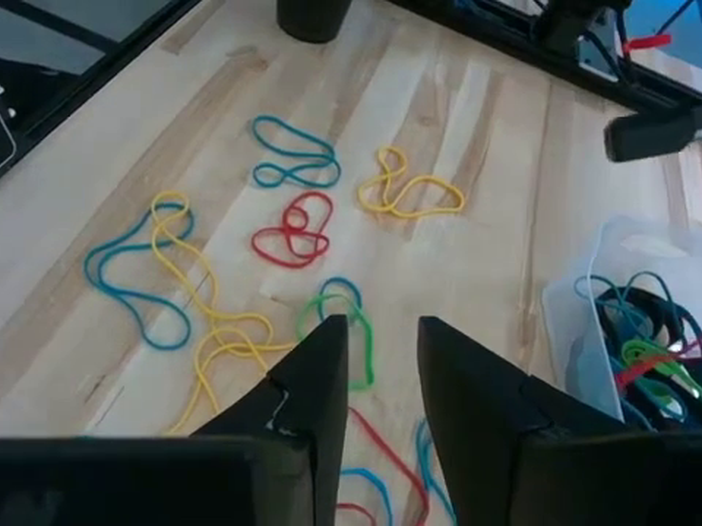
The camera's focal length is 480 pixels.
Prompt: From this vantage point, how far off is the spot at pixel (288,138)? Reply in plain English.
Response: Relative to the camera, the spot at pixel (288,138) sits at a depth of 15.6 in.

Prompt: At what distance from the camera does the spot at pixel (202,278) appear? Reply in plain English.
Response: The distance between the lens and the spot at pixel (202,278) is 12.2 in.

Prompt: Looking at this photo, what's the depth of the spot at pixel (667,132)? Reply in plain English.
Response: The z-distance from the camera to the spot at pixel (667,132) is 8.5 in.

Prompt: The spot at pixel (667,132) to the spot at pixel (288,138), how far? Reply in plain English.
Response: Measured in 3D, the distance from the spot at pixel (667,132) to the spot at pixel (288,138) is 10.6 in.

Prompt: Find the depth of the spot at pixel (186,386). Reply in plain English.
Response: Along the camera's viewing axis, the spot at pixel (186,386) is 10.7 in out.

